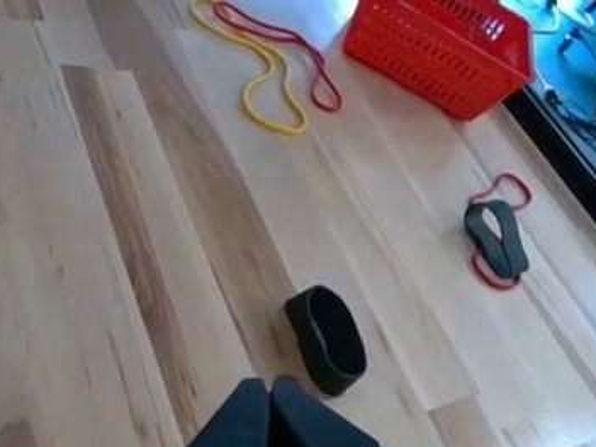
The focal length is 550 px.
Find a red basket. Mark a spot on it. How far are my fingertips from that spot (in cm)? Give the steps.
Where the fingertips would meet: at (274, 399), depth ≈ 10.9 cm
Red basket: at (450, 45), depth ≈ 40.8 cm
Ahead = object depth - fingertip depth = 40.8 - 10.9 = 29.9 cm
Right of the fingertips ≈ 16.1 cm
Down from the fingertips ≈ -21.3 cm
Distance = √(ahead² + right² + down²) = √(29.9² + 16.1² + (-21.3)²) = 40.1 cm
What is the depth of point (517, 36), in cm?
47.4
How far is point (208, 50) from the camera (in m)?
0.382
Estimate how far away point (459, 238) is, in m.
0.372
